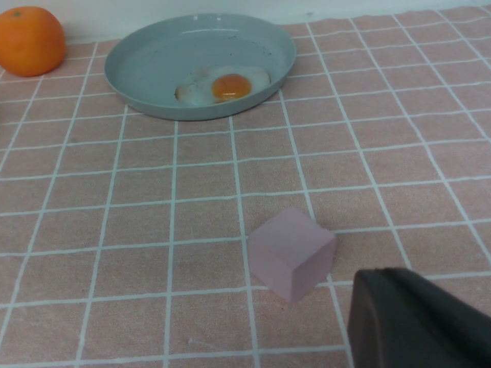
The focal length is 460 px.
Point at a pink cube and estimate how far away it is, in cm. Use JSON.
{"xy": [291, 246], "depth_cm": 25.4}
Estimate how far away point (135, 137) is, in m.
0.400
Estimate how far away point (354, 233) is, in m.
0.301
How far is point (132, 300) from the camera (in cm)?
27.9
